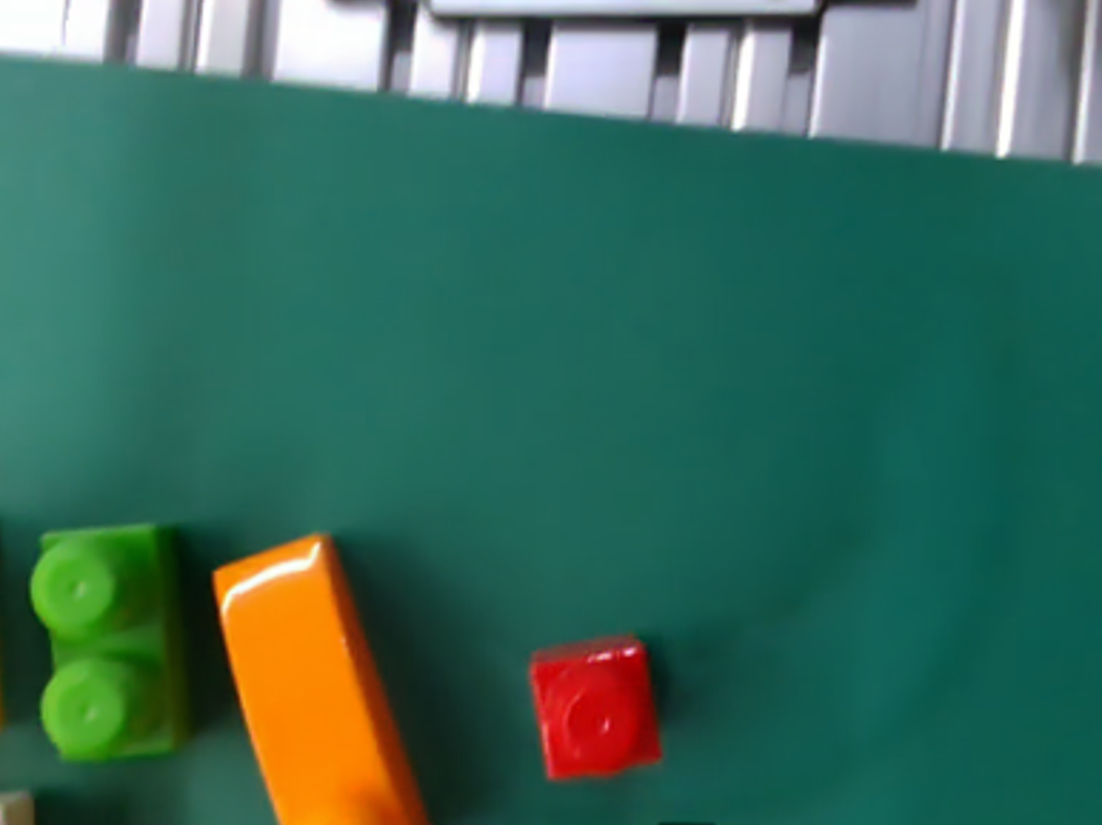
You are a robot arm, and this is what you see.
What depth does the camera see the small green plastic brick at, in millimetres? Answer: 339 mm.
how long the small green plastic brick in real life
In millimetres, please. Answer: 62 mm.
Judging by the image, how wide do you think the red block is, in millimetres? Answer: 31 mm.
Now find how far the red block near x=595, y=695 is from the small green plastic brick near x=107, y=575. In millimetres, please. Answer: 132 mm.
